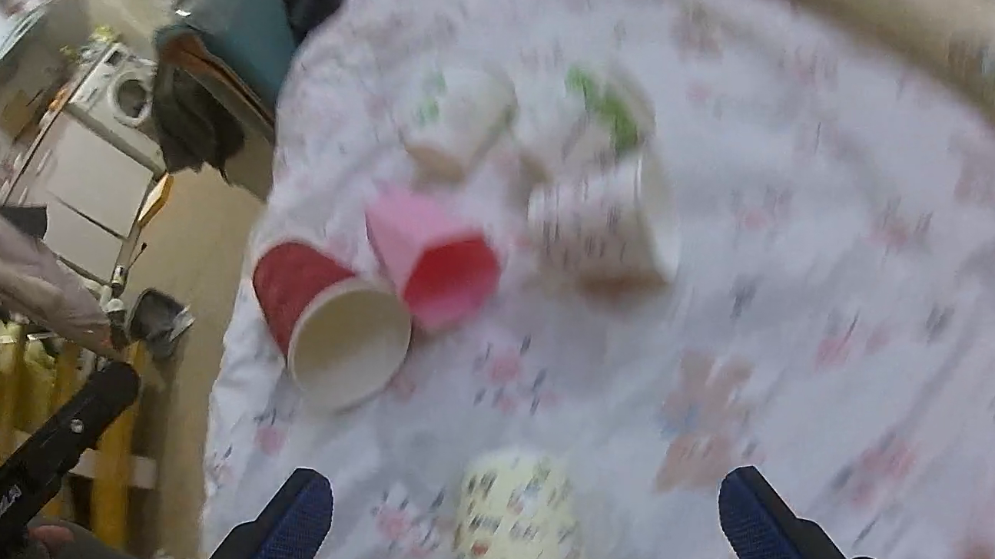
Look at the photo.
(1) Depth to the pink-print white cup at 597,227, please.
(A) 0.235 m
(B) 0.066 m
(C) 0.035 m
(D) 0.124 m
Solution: A
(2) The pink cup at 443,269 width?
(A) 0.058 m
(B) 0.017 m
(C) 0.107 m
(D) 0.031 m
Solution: A
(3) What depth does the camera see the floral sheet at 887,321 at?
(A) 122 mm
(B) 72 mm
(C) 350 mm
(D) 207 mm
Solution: D
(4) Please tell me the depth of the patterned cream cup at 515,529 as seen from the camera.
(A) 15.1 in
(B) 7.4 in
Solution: B
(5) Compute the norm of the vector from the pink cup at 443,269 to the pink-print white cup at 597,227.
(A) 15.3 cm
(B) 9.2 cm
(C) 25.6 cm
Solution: B
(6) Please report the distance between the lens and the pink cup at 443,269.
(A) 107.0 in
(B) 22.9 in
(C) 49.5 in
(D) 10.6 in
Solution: D
